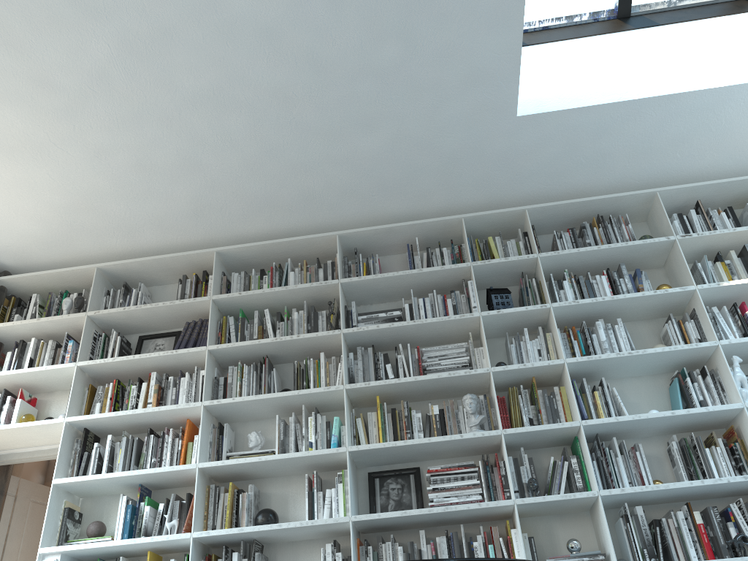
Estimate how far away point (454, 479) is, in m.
3.552
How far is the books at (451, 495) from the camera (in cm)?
351.8
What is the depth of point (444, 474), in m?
3.577
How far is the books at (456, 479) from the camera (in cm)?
356.7
